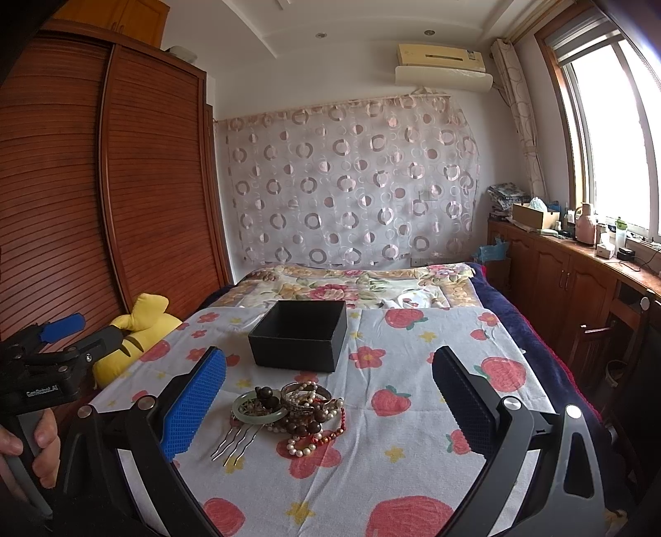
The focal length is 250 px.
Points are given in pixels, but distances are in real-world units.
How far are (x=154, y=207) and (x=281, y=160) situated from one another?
1423 mm

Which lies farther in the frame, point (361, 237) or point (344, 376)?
point (361, 237)

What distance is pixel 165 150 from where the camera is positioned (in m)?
0.91

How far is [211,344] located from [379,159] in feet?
6.51

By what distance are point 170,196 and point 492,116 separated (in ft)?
8.39

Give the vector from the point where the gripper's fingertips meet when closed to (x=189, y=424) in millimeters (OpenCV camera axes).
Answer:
(-52, 17, -58)

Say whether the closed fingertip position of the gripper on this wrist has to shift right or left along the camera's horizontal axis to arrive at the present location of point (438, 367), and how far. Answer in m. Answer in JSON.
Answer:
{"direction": "right", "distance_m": 0.046}

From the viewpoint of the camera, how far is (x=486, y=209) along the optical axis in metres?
1.91

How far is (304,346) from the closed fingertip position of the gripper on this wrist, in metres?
0.22

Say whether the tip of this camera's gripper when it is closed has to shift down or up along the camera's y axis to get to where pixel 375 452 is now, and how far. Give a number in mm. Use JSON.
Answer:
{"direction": "down", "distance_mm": 141}

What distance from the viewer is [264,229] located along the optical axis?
230.2 centimetres

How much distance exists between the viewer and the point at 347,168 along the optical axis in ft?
6.61

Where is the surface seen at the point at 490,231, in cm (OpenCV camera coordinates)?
(142.0, -41.5, 189.0)

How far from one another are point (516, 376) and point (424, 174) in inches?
79.00

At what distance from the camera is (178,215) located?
1071 mm

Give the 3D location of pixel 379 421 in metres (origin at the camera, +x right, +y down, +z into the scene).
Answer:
(0.057, 0.163, 0.253)

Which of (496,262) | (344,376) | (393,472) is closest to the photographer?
(393,472)

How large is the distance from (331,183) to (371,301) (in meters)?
1.31

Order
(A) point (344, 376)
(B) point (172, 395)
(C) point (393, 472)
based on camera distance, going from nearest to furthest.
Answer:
(B) point (172, 395) → (C) point (393, 472) → (A) point (344, 376)

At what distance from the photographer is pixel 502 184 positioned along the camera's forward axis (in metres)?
1.80

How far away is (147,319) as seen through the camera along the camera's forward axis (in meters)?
0.66

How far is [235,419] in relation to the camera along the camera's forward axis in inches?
10.54

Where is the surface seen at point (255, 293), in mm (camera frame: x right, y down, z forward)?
(-380, 76, 1264)

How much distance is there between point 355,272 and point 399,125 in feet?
4.38

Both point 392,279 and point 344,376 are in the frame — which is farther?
point 392,279

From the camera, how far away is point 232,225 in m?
2.33

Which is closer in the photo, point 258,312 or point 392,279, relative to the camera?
point 258,312
